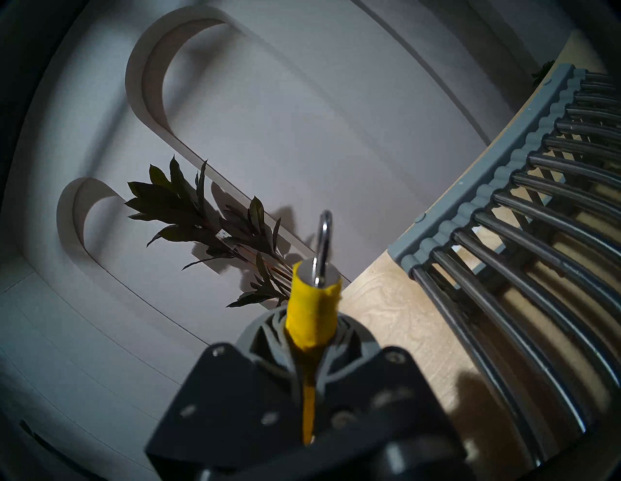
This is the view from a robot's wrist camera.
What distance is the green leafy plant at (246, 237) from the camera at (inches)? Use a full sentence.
From where the picture was taken, the green leafy plant at (246, 237) is about 54 in away.

